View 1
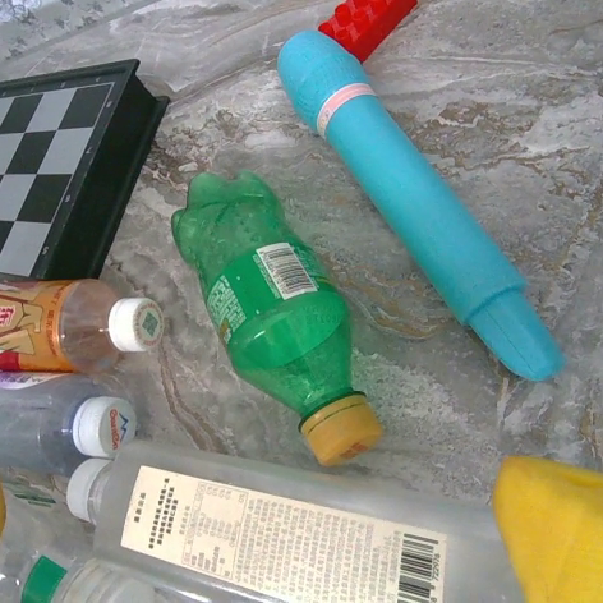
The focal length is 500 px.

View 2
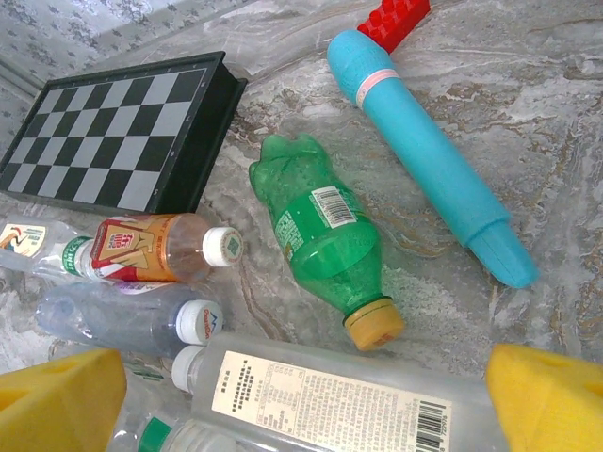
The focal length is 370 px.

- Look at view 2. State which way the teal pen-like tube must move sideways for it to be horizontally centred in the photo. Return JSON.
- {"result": "left"}
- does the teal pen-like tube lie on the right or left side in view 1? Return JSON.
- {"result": "right"}
